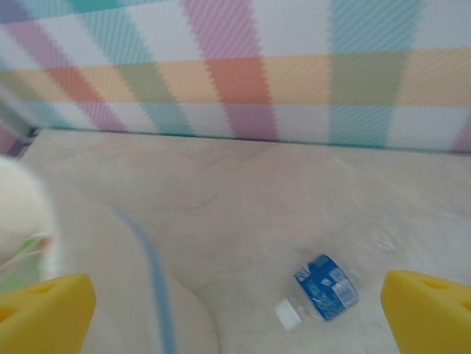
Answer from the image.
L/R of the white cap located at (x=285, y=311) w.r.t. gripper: Right
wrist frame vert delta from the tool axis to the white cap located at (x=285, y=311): 22.9 cm down
